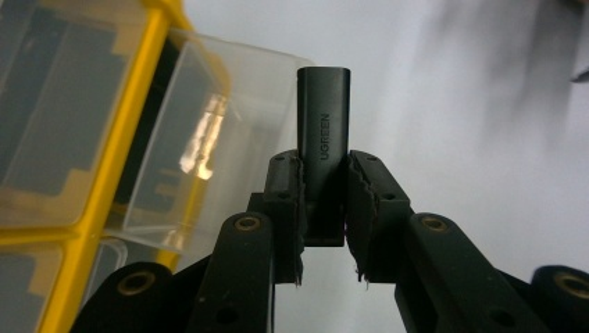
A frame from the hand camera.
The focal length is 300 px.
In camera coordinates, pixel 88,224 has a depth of 0.141 metres.
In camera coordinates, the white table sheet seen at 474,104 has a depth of 0.259 metres.
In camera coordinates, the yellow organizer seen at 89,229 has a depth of 0.142 metres.
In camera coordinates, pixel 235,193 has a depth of 0.257 metres.
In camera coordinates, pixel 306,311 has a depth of 0.238 metres.
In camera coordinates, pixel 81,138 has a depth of 0.145 metres.
